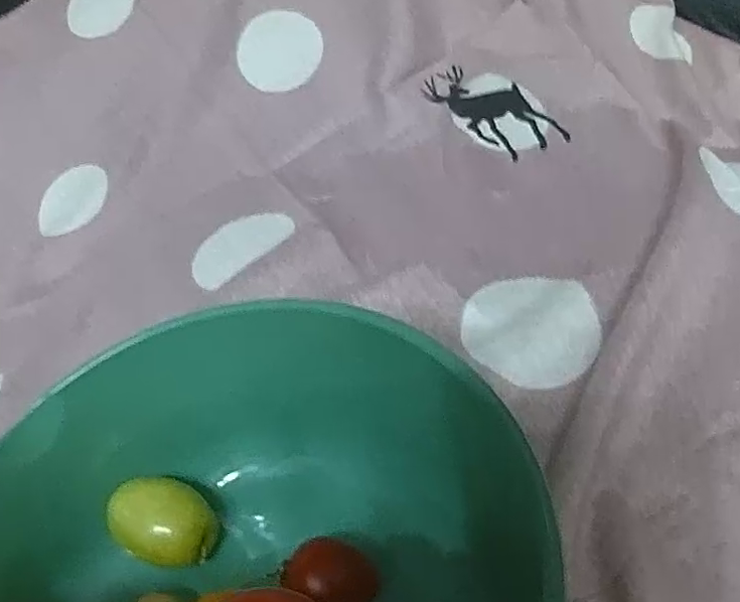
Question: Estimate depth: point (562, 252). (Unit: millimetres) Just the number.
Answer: 314

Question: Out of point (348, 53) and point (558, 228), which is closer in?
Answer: point (558, 228)

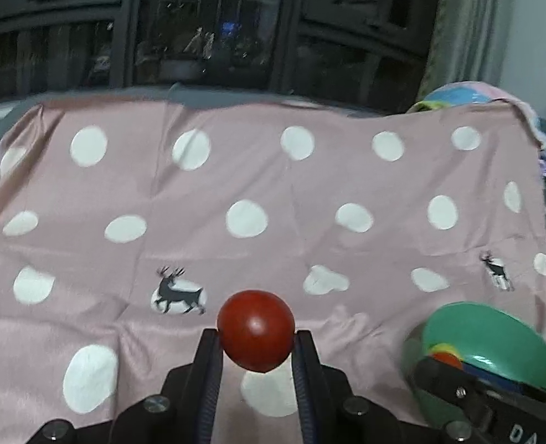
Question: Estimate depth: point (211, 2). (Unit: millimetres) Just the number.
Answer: 1046

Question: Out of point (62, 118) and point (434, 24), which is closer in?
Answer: point (62, 118)

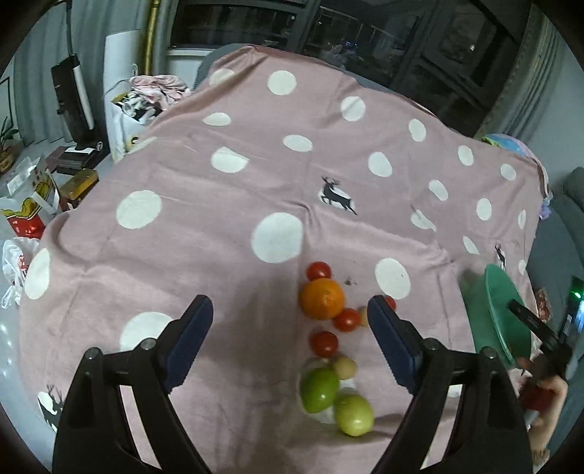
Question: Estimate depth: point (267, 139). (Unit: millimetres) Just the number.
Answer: 453

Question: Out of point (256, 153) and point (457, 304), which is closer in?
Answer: point (457, 304)

